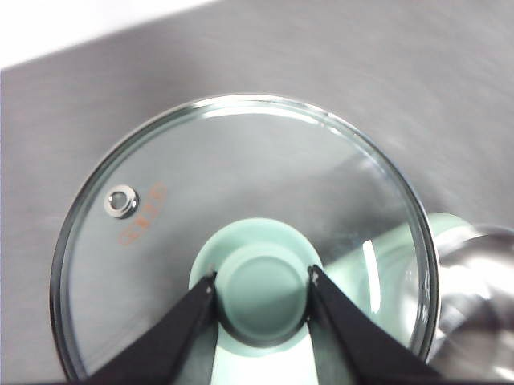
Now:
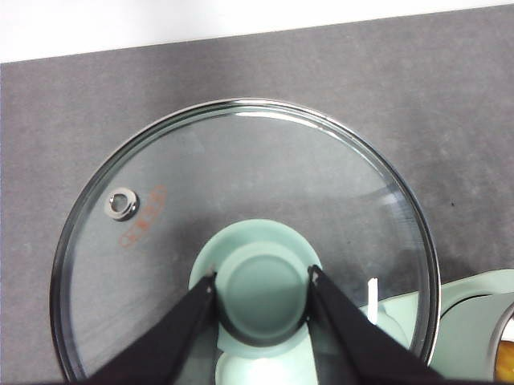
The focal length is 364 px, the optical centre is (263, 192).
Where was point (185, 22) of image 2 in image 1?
[58, 28]
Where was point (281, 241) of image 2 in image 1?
moved
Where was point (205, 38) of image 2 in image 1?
[87, 40]
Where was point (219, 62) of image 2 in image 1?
[107, 63]
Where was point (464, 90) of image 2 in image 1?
[371, 41]
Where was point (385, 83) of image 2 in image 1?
[288, 51]
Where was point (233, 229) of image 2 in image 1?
moved
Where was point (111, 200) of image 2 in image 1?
moved
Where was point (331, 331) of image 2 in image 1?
on the gripper
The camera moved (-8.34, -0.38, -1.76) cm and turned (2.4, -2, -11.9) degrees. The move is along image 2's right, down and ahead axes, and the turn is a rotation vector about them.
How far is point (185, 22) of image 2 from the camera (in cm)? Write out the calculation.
Match in image 1: (58, 28)
Lens distortion: small
With the camera's turn undone = (58, 28) rotated by (-2.4, 2, 11.9) degrees = (113, 13)
Disparity in x = 113 − 185 = -72 px
Pixels from centre = 113 − 263 = -150 px
Depth = (focal length × move right − pixels from centre × move ahead) ÷ disparity = (364 × (-8.34) − (-150) × (-1.76)) ÷ (-72) = (-3035.76 − 264) ÷ (-72) = -3299.76 ÷ (-72) = 45.8 cm
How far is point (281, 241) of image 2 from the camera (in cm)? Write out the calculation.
Match in image 1: it moved, so can't triangulate
Depth ≈ 11.9 cm
